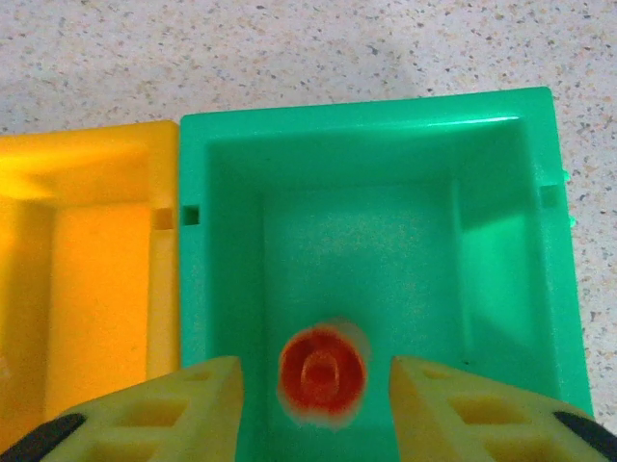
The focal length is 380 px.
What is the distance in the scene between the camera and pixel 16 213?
0.19 meters

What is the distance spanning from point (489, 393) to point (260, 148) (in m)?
0.10

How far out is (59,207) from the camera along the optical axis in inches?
8.21

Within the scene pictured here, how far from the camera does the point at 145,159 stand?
13.3 cm

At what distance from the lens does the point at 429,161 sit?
151 mm

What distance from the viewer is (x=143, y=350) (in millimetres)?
197

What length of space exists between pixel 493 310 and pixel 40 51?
288 millimetres

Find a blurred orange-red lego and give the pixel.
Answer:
(322,374)

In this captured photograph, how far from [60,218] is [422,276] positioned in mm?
200

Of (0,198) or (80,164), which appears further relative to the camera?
(0,198)

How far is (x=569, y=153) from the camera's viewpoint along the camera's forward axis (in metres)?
0.19

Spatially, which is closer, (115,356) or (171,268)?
(171,268)

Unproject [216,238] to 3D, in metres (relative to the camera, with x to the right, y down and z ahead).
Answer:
(-0.032, 0.001, 0.128)

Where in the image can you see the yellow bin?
(97, 250)

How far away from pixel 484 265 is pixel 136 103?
0.668ft

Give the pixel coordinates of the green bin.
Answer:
(365,110)

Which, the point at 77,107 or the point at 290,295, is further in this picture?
the point at 77,107

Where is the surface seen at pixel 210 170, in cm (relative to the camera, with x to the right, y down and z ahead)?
(-3.3, -2.2, 12.7)

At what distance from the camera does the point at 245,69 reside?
0.21 m

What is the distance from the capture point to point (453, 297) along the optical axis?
0.18 meters
